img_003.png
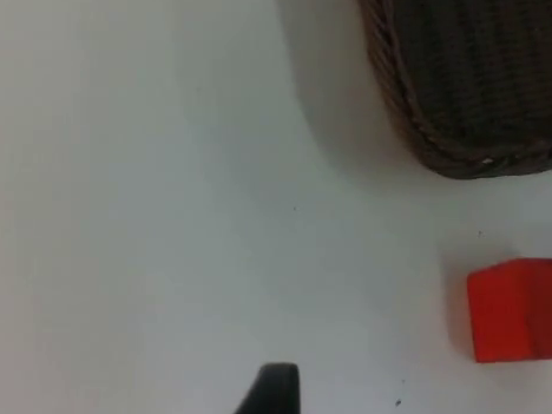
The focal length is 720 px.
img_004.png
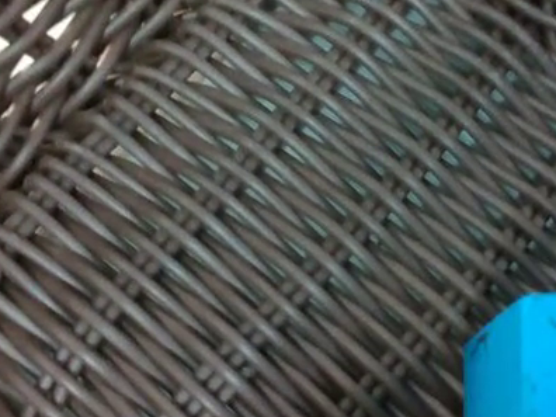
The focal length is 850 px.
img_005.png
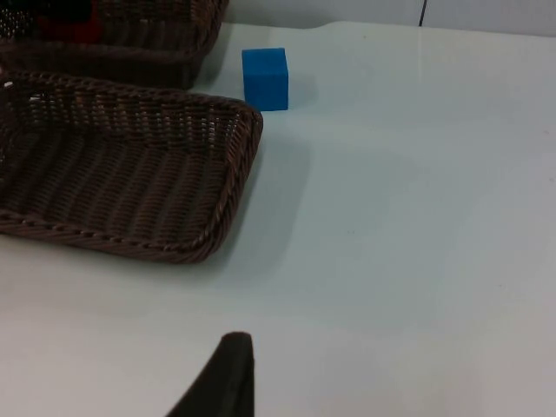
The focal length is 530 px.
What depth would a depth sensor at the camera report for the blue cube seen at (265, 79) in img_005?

About 57 centimeters

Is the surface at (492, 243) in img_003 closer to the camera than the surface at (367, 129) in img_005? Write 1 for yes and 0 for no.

1

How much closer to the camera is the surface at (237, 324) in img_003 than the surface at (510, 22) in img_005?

35 centimeters

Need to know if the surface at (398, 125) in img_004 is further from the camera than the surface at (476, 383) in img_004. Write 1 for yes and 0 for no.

1

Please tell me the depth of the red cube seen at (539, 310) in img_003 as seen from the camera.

About 34 centimeters

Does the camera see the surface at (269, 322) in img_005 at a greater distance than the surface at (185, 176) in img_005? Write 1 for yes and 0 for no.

0

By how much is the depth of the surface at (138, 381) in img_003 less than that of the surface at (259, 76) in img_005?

24 centimeters

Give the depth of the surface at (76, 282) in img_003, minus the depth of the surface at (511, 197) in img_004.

17 centimeters

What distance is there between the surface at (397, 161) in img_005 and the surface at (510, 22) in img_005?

About 30 centimeters

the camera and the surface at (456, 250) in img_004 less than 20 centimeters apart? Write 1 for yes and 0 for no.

1

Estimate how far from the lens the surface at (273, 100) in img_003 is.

About 39 centimeters

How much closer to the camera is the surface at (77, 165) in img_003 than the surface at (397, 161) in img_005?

20 centimeters

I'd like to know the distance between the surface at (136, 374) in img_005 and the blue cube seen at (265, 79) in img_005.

About 33 centimeters

